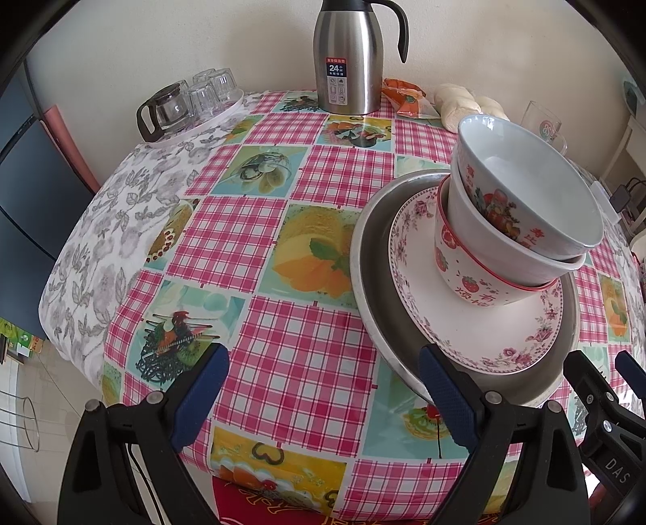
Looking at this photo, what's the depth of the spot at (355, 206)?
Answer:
Around 10.9 inches
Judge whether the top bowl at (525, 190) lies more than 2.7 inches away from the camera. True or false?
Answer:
True
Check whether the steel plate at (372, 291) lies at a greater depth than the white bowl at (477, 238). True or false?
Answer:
True
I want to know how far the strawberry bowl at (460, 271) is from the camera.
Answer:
Around 5.8 inches
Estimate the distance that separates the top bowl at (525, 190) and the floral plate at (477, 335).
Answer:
Around 4.6 inches
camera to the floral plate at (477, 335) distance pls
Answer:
Around 6.4 inches
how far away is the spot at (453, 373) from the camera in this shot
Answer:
Around 3.2 inches
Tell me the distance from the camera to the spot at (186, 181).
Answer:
Around 13.0 inches
